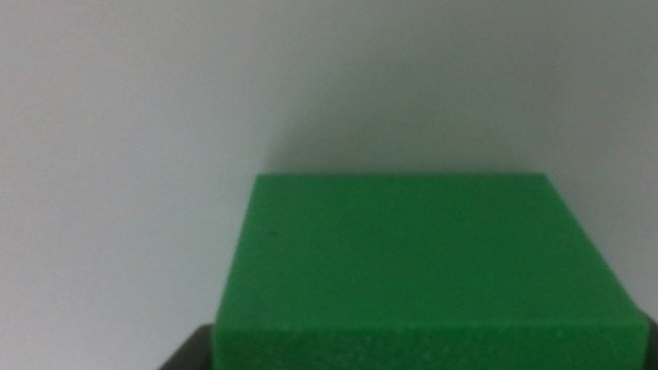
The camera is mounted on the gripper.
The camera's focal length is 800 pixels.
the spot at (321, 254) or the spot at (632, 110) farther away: The spot at (632, 110)
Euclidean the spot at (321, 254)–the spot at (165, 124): 4.4 cm
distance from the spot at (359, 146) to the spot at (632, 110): 5.0 cm
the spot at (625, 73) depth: 13.8 cm
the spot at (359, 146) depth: 14.1 cm
